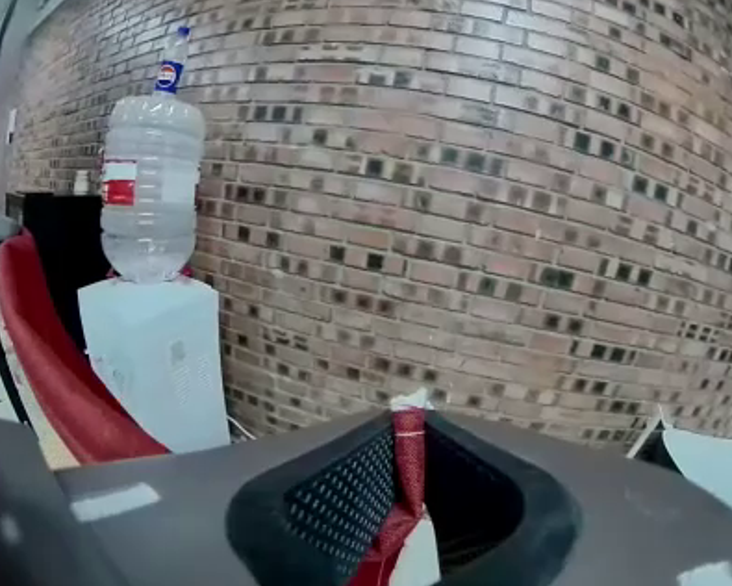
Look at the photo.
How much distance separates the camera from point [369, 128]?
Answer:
0.660 m
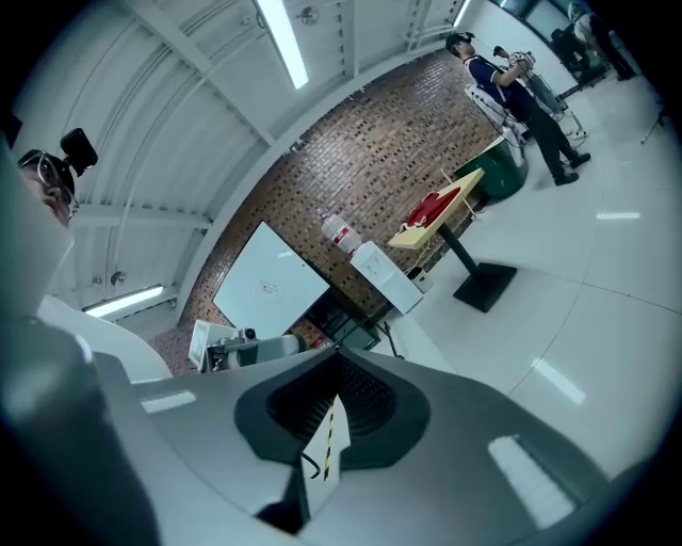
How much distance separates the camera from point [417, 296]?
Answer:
1.619 m
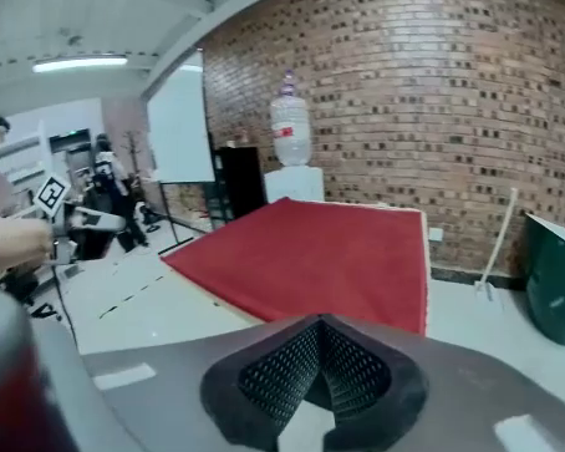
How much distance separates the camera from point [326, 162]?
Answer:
1.382 m
